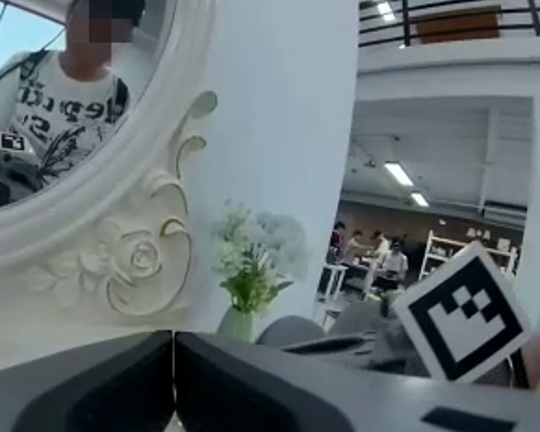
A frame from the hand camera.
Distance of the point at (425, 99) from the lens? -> Approx. 2.161 metres.
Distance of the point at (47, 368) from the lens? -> Approx. 0.057 metres.
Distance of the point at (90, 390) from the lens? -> Approx. 0.053 metres.
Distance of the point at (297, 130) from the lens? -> Approx. 0.552 metres.
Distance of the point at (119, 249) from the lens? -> Approx. 0.268 metres.
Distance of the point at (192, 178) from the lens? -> Approx. 0.348 metres.
